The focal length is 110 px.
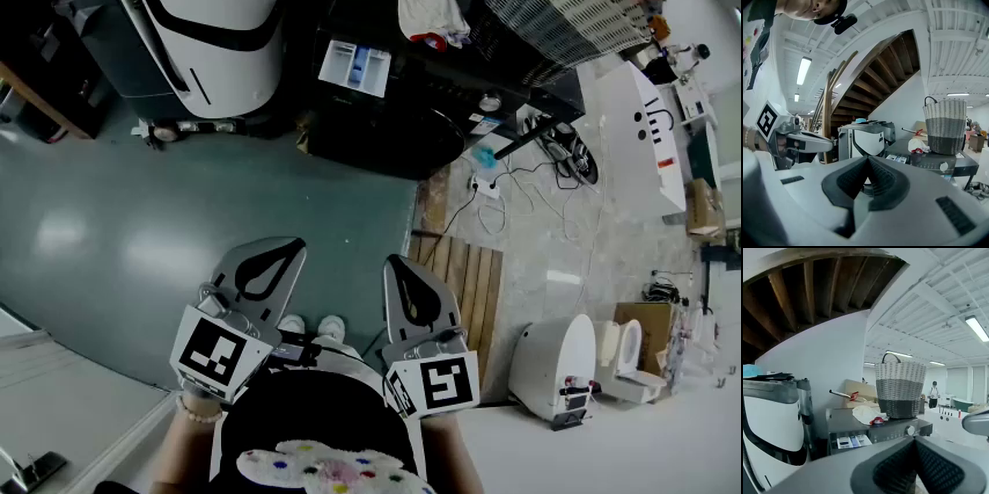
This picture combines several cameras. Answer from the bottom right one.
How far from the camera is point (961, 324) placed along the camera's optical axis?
1.62 metres

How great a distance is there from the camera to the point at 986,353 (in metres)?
2.63

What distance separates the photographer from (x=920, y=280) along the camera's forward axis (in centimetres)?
112.0

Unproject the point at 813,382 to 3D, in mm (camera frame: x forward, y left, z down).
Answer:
(1891, 863, 179)

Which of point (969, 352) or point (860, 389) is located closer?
point (860, 389)

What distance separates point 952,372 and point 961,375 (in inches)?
19.83

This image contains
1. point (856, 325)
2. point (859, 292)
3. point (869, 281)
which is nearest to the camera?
point (869, 281)

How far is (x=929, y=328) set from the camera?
8.345ft

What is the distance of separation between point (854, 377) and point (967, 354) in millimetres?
4667

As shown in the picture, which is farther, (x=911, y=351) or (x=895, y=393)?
(x=911, y=351)

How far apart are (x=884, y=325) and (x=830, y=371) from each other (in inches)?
75.87

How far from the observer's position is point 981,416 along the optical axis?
87 millimetres

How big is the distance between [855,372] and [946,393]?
4.84 m

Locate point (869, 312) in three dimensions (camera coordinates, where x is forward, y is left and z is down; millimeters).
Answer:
(2197, -15, -1177)

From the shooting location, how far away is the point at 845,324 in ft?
6.81

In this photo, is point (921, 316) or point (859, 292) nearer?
point (859, 292)

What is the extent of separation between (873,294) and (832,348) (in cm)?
115.2

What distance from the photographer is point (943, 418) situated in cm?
224.8

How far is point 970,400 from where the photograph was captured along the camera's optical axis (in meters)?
3.53

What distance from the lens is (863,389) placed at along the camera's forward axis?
2035 millimetres

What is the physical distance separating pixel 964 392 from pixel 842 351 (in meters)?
5.50

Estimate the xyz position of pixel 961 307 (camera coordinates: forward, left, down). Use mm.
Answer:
(1448, -1667, -1301)

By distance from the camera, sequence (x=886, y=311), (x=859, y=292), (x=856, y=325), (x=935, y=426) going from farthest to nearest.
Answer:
(x=935, y=426) → (x=856, y=325) → (x=886, y=311) → (x=859, y=292)
